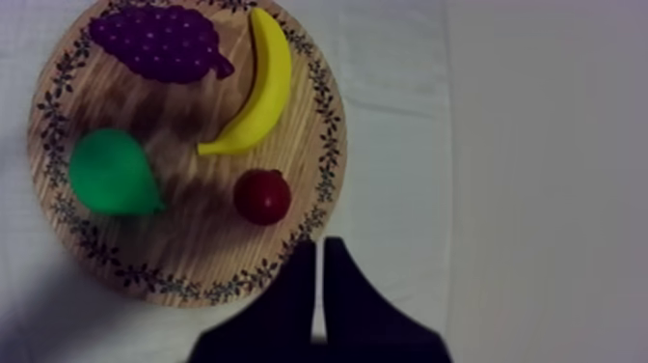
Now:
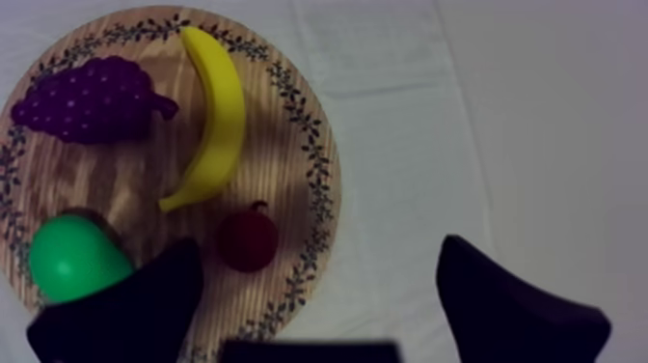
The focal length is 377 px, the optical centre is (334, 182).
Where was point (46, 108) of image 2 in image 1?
[127, 32]
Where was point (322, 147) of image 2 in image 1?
[336, 140]
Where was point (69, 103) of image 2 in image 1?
[149, 35]
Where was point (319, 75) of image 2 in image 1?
[345, 82]
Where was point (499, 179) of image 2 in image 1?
[467, 209]
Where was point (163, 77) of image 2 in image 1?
[224, 43]
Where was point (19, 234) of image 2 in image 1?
[57, 136]
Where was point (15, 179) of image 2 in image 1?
[69, 86]
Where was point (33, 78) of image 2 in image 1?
[110, 4]
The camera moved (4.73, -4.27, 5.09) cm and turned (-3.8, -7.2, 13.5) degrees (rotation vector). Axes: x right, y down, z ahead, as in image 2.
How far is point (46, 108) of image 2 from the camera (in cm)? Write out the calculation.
In image 1: (127, 32)
Lens distortion: too large to triangulate
Estimated depth ≈ 19.7 cm
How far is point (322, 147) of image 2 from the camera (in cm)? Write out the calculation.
In image 1: (336, 140)
Lens distortion: small
Corrected for the turn = (336, 140) rotated by (3.8, 7.2, -13.5) degrees = (370, 109)
Shift in x = 370 − 322 = 48 px
Pixels from centre = 370 − 334 = 36 px
Depth = (focal length × move right − pixels from centre × move ahead) / shift = (377 × 4.73 − 36 × 5.09) / 48 = (1783.21 − 183.24) / 48 = 1599.97 / 48 = 33.3 cm
